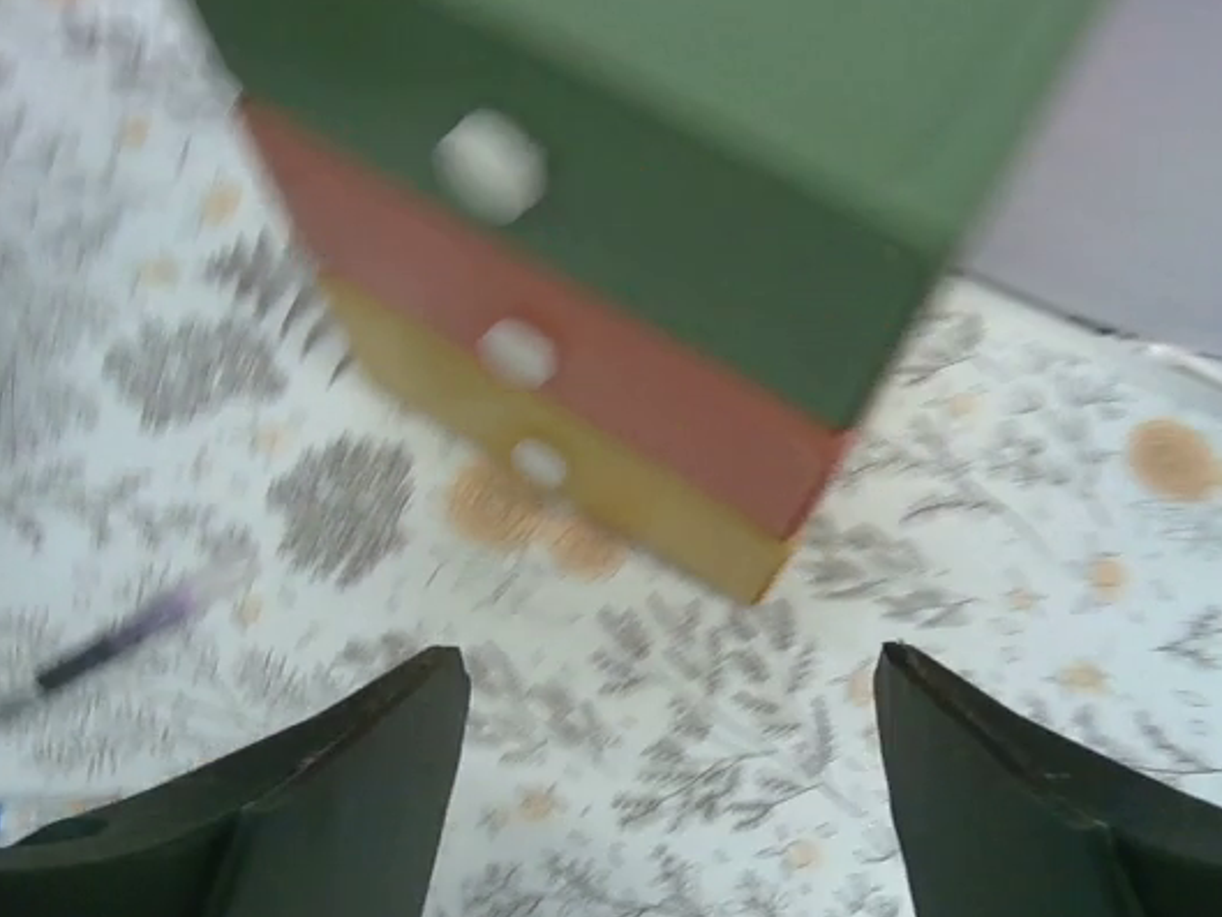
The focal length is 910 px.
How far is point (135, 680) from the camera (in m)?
0.330
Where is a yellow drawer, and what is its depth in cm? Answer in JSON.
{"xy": [638, 500], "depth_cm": 31.8}
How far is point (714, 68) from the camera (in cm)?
15.7
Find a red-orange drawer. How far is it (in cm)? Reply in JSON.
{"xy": [643, 389], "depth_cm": 24.5}
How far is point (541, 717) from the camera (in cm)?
33.7
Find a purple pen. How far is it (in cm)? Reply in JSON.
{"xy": [165, 610], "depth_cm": 33.6}
